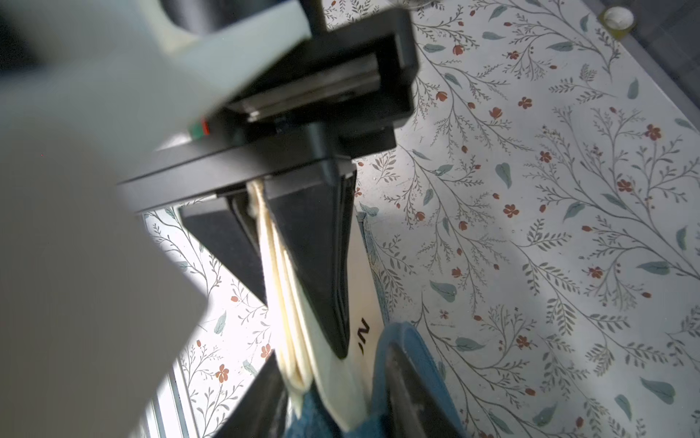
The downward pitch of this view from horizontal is 79°.
